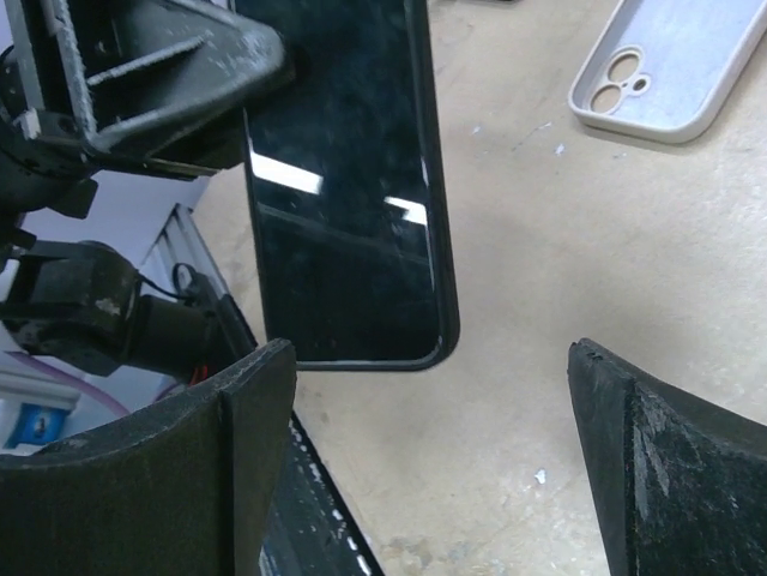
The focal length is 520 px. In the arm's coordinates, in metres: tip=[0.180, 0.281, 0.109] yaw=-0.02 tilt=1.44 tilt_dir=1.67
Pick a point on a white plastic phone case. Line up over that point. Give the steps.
White plastic phone case: pixel (676, 45)
Where the gripper would land: (597, 418)
Gap right in the picture ~ 0.072 m
Gap up in the picture ~ 0.162 m
Picture right, in the arm's axes = (cos(yaw), sin(yaw)) = (cos(-0.02), sin(-0.02)) = (1.000, -0.020)
Picture up, in the arm's axes = (-sin(yaw), cos(yaw)) = (0.020, 1.000)
Move = gap right * picture right + gap up * picture up = 0.072 * (1.000, -0.020) + 0.162 * (0.020, 1.000) = (0.075, 0.161) m
Target = tip + move = (0.180, 0.281) + (0.075, 0.161) = (0.255, 0.442) m
Distance to move = sqrt(0.075**2 + 0.161**2) = 0.178 m
Lined up before moving (within 0.02 m)? 0.178 >= 0.02, so no
